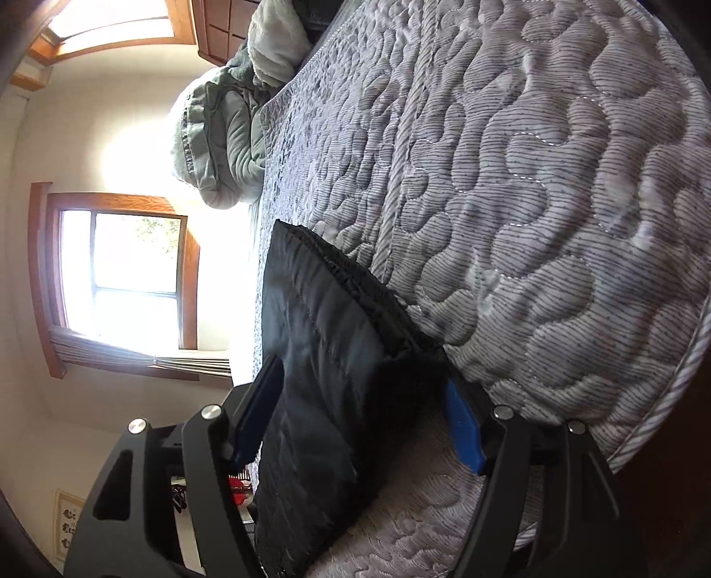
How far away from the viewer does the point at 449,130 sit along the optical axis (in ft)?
0.347

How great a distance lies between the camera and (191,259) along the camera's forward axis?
1.952 meters

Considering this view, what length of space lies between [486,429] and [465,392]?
17 mm

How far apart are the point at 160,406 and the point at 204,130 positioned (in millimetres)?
2846

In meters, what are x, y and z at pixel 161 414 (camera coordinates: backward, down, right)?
(-2.231, 1.375, -2.164)

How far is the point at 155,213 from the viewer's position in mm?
1722

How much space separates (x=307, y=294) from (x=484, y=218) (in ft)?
0.339

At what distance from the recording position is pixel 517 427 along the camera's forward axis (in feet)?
0.209

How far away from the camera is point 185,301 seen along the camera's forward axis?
2.045 m

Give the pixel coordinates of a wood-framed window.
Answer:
(120, 275)

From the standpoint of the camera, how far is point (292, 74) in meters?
0.543

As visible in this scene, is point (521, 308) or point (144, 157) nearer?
point (521, 308)

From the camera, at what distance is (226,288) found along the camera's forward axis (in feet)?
6.991

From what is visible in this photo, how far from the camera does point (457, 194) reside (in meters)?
0.106

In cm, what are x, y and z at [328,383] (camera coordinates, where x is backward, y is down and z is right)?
(-12.1, 4.3, -1.3)

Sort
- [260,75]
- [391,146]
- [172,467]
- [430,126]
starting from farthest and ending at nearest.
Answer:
[260,75] > [391,146] > [430,126] > [172,467]

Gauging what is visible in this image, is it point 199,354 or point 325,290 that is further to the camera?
point 199,354
